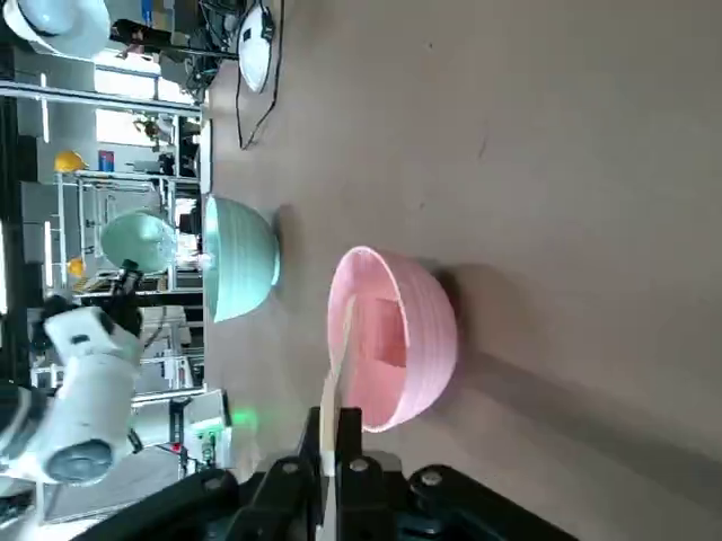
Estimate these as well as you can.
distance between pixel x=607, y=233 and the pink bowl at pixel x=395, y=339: 6.9 in.
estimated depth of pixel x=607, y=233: 7.5 in.
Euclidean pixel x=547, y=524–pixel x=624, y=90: 6.9 in.
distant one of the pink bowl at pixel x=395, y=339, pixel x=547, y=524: The pink bowl at pixel x=395, y=339.
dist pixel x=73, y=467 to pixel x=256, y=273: 12.5 in.
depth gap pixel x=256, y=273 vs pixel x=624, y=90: 17.8 in.
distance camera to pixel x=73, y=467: 19.6 in.
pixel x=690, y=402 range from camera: 6.4 in.
